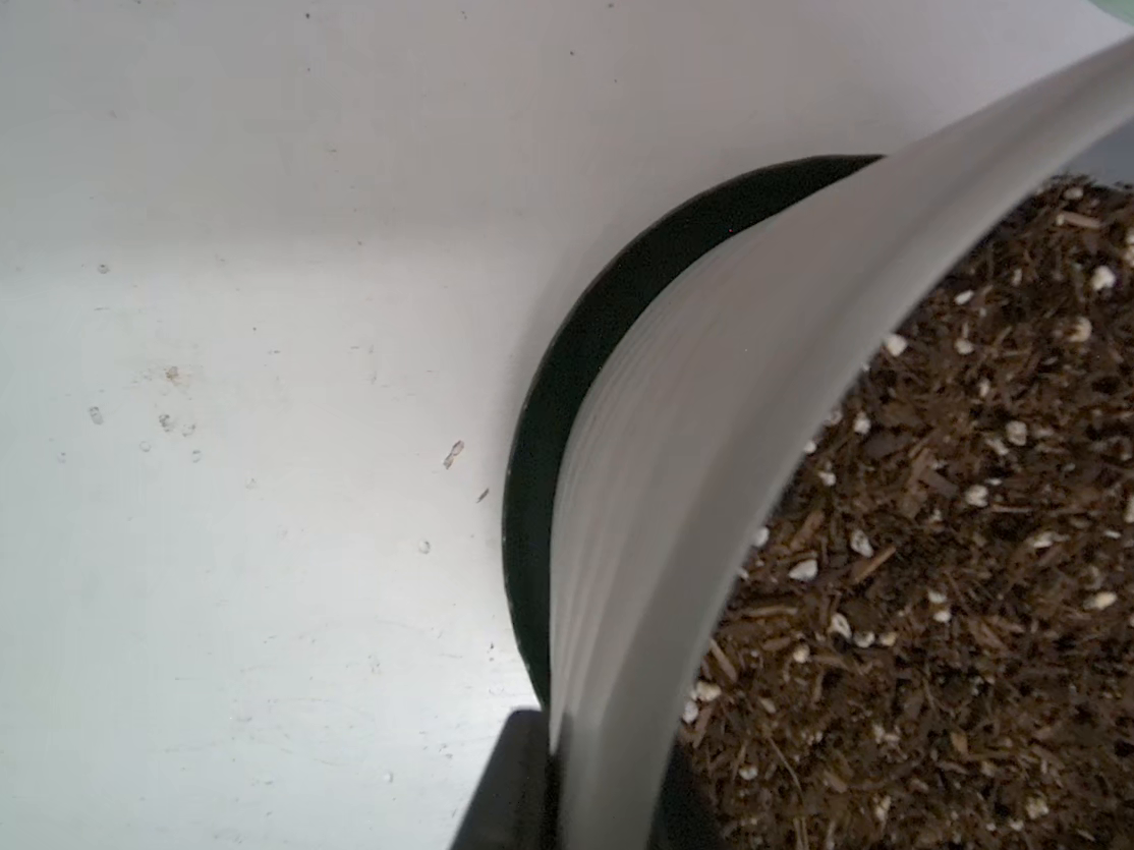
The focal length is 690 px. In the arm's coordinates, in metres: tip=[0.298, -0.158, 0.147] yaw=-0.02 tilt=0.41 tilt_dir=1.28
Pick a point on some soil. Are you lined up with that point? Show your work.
Soil: at (1040, 712)
Spot straight below the gripper: (592, 741)
Error right in the image ≈ 0.102 m
Error up in the image ≈ -0.026 m (measured in the arm's xy plane; from this camera angle, the point appears above the landing spot)
Image right, in the arm's axes = (cos(yaw), sin(yaw)) = (cos(-0.02), sin(-0.02)) = (1.000, -0.020)
Image up, in the arm's axes = (-sin(yaw), cos(yaw)) = (0.020, 1.000)
Move = error right × image right + error up × image up = 0.102 × (1.000, -0.020) + (-0.026) × (0.020, 1.000) = (0.101, -0.028) m
Target = tip + move = (0.298, -0.158) + (0.101, -0.028) = (0.399, -0.186) m
Length of the move = √(0.101² + (-0.028)²) = 0.105 m
Lined up (within 0.02 m)? 0.105 ≥ 0.02, so no
